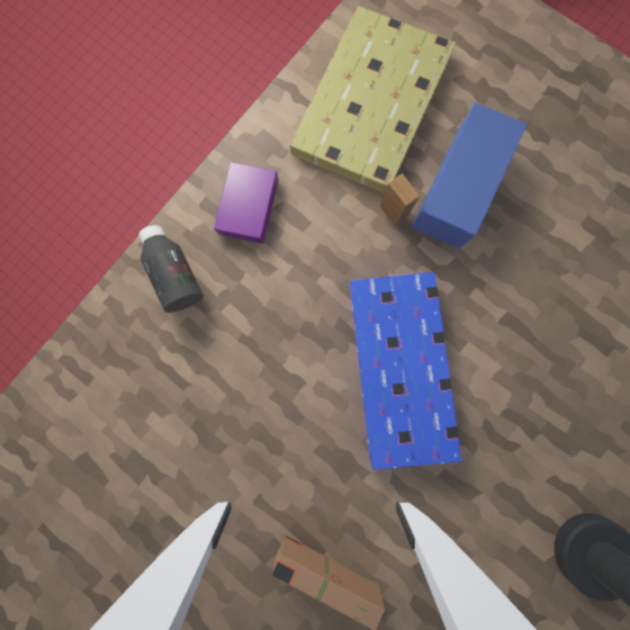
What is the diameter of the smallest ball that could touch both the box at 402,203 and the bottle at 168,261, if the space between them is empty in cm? 26.5
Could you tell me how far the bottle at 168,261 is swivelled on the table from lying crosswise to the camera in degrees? 63
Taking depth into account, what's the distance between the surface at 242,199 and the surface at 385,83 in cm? 25.2
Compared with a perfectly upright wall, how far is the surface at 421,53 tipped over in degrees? 90
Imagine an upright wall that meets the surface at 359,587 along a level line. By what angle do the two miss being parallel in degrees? 0
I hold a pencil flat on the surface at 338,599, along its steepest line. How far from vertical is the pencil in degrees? 90
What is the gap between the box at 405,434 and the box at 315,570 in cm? 12.7
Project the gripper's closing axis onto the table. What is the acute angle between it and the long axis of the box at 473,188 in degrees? 64
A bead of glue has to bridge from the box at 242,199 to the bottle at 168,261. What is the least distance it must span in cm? 5.0
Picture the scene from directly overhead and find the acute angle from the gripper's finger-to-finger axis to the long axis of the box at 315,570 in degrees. 25
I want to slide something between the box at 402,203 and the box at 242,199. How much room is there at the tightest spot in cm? 14.6
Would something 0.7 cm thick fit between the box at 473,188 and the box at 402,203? yes
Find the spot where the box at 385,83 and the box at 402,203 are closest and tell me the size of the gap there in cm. 0.8
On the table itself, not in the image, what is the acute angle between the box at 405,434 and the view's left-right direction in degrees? 84
